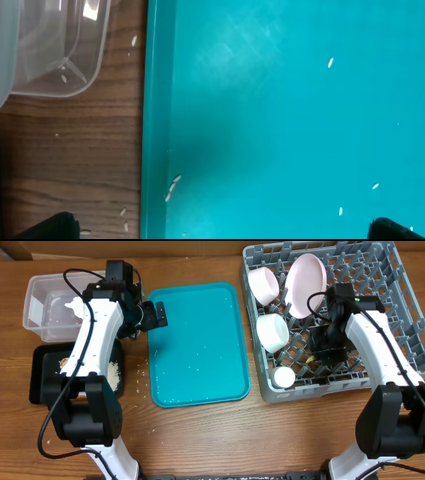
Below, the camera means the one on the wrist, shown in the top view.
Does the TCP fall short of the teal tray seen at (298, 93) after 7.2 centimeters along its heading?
yes
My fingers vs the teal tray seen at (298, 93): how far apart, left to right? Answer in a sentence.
Relative to the jaws, the side-to-side position of the teal tray seen at (298, 93) is 0.052 meters right.
